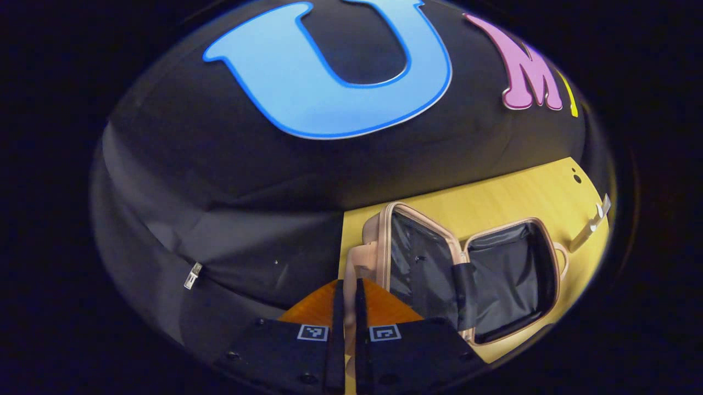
**Question:** please estimate depth for point (x=316, y=317)
I need it in centimeters. Digits only.
**Answer:** 7.5

**Question:** So how far is point (x=473, y=114) from point (x=310, y=118), in centimeters? Digits only.
**Answer:** 27.6

**Question:** Find the depth of point (x=473, y=114). I need it in centimeters. Digits only.
**Answer:** 22.7

**Question:** What's the distance to point (x=408, y=178) from the camera position, in centimeters? Digits only.
**Answer:** 41.6

**Question:** Could you work out the distance between point (x=316, y=317) and point (x=408, y=178), in centimeters? Digits only.
**Answer:** 39.6

**Question:** how far away is point (x=310, y=118) from the camera in this shot
I need it in centimeters. Digits only.
**Answer:** 21.8

**Question:** Between point (x=264, y=221) and point (x=434, y=84), what's the distance, in centimeters? Digits only.
**Answer:** 53.2

**Question:** In this picture, how far from the camera is point (x=491, y=180), in centimeters? Digits only.
**Answer:** 48.1

